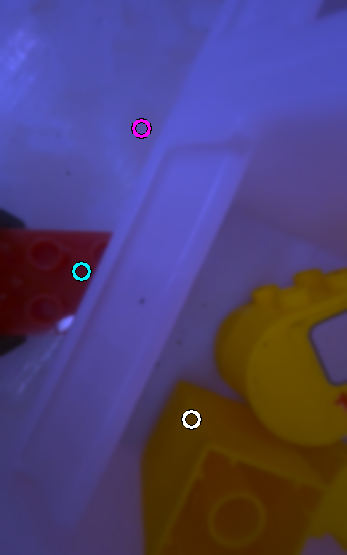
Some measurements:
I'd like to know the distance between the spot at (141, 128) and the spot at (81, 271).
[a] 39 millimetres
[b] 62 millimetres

[b] 62 millimetres

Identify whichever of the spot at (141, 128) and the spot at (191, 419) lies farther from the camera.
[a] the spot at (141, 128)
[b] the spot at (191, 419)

[a] the spot at (141, 128)

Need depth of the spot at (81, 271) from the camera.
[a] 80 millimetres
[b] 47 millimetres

[a] 80 millimetres

